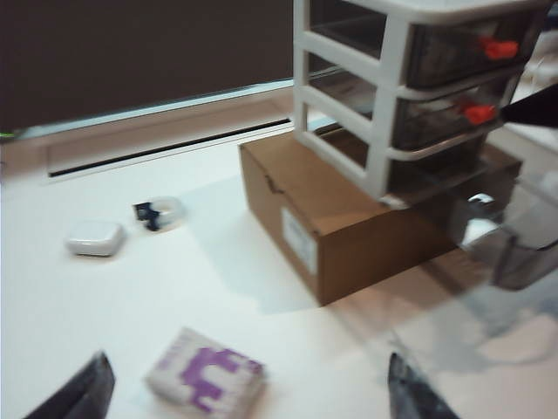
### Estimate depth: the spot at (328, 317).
36.2 cm

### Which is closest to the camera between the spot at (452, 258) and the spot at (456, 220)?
the spot at (456, 220)

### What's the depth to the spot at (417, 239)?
38.4 cm

